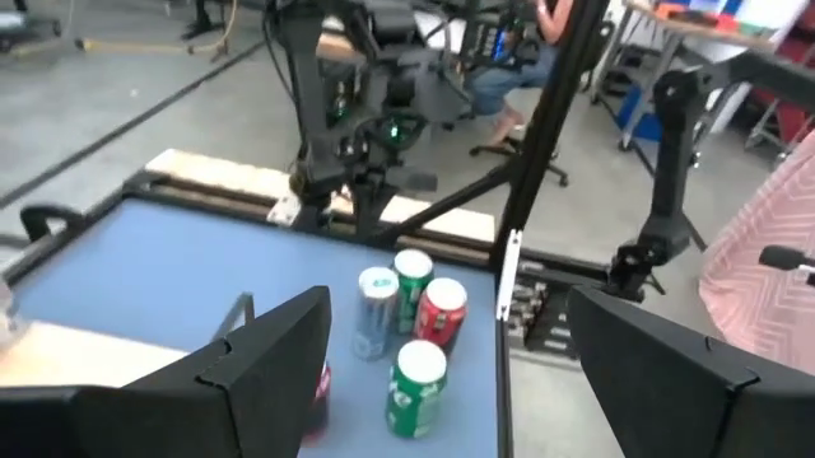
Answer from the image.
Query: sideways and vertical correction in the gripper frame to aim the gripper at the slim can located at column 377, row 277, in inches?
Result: Move the gripper 2.2 inches left and 7.4 inches down.
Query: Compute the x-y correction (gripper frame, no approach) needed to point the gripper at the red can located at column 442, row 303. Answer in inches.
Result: The in-plane displacement from the gripper axis to the red can located at column 442, row 303 amounts to 1.2 inches right and 8.4 inches down.
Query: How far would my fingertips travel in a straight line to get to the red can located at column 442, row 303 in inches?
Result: Distance is 17.1 inches.
